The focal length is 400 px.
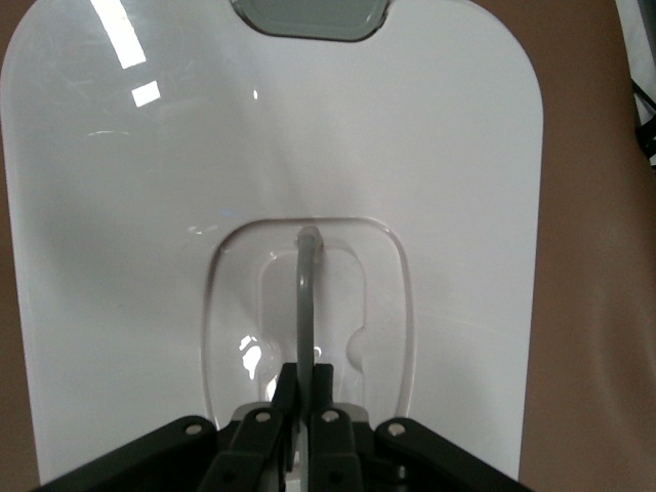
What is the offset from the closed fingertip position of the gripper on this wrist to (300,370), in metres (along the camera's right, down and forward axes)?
(-0.001, -0.017, -0.015)

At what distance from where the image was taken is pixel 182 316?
18.8 centimetres

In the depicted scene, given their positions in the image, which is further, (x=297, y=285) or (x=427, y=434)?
(x=297, y=285)

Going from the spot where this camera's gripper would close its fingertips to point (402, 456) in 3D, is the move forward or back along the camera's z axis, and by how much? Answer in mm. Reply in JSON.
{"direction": "back", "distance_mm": 63}

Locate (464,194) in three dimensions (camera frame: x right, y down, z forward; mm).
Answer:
(70, -29, 206)

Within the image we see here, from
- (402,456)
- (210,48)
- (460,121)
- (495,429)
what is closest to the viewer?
(402,456)

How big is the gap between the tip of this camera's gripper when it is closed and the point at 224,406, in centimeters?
5.4

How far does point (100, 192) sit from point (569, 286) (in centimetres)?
47.4

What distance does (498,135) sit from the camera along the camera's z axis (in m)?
0.201

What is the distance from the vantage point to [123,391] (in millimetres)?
184

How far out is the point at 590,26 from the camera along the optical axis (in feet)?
1.337

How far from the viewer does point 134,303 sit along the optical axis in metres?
0.183

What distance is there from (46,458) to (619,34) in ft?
1.916

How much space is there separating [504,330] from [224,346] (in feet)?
0.491

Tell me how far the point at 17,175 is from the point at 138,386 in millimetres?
105

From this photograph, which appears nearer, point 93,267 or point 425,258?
point 93,267

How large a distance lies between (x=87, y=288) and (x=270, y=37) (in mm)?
140

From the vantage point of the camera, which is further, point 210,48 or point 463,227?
point 463,227

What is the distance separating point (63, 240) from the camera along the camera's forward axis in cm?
17.4

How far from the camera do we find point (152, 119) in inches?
6.93

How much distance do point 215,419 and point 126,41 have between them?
0.575 feet

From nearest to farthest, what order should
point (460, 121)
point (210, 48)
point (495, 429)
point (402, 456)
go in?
point (402, 456) < point (210, 48) < point (460, 121) < point (495, 429)

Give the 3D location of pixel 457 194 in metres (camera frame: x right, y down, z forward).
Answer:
(0.066, -0.029, 0.206)

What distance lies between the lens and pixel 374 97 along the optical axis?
0.189 meters

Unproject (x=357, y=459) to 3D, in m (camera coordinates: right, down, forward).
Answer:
(0.006, 0.049, 0.092)

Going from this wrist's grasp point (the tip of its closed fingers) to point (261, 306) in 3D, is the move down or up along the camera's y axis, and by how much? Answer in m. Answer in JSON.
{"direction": "up", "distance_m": 0.035}

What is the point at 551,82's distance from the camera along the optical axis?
41.5 cm
